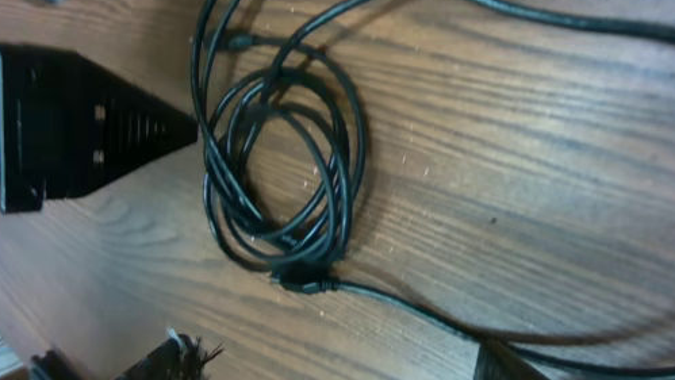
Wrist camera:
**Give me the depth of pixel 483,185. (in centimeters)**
I'd estimate 18.7 cm.

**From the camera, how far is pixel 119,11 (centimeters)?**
Maybe 33.6 cm.

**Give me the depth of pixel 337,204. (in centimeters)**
Approximately 21.9 cm.

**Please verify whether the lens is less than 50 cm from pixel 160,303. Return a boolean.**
true

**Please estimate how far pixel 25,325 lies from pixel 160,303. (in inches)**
Just about 11.6 in.

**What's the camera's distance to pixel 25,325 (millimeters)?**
Around 511 mm.

